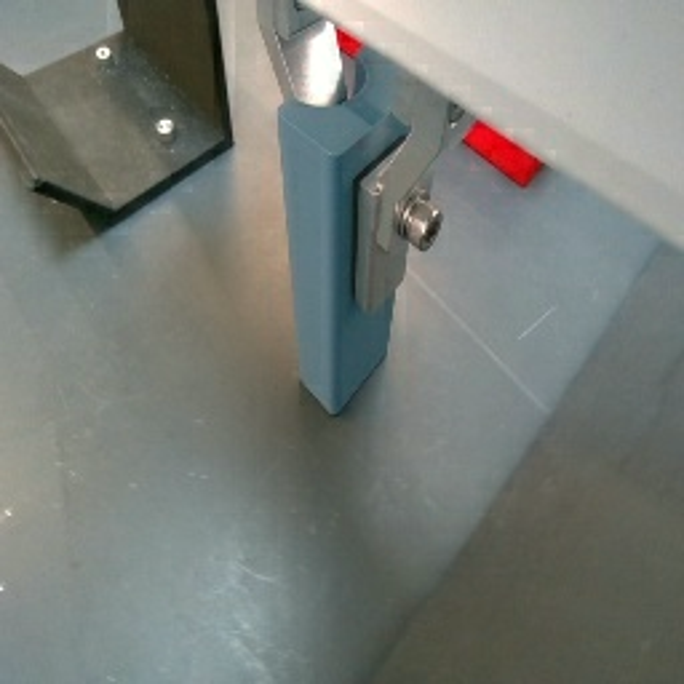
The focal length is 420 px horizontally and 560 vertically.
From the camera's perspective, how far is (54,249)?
0.704 feet

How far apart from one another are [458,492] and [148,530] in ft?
0.408

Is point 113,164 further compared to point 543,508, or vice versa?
point 113,164

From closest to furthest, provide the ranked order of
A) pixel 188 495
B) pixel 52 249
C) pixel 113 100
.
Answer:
1. pixel 188 495
2. pixel 52 249
3. pixel 113 100

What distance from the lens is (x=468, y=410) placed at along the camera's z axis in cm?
18.9

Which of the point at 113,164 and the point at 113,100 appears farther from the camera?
the point at 113,100

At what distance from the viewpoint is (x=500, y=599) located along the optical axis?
0.436 ft

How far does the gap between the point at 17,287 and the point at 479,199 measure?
0.251 m

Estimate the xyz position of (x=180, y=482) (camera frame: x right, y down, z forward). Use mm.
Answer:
(-62, 43, 169)

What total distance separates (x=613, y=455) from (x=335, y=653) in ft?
0.370

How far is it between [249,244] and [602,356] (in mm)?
177

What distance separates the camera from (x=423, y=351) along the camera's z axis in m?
0.201

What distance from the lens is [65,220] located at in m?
0.224

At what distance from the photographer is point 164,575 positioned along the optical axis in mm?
154

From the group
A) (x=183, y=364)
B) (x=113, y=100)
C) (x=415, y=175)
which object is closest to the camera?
(x=415, y=175)

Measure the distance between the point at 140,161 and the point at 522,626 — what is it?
0.246 m

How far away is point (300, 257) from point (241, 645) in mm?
105

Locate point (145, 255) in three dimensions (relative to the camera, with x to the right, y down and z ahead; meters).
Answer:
(-0.098, -0.034, 0.217)

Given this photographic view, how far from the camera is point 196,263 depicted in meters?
0.216

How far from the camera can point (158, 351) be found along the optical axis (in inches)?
7.61

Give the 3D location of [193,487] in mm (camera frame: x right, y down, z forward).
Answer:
(-57, 44, 168)

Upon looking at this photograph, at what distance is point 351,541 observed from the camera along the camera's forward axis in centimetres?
16.3

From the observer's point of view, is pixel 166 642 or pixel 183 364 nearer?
pixel 166 642
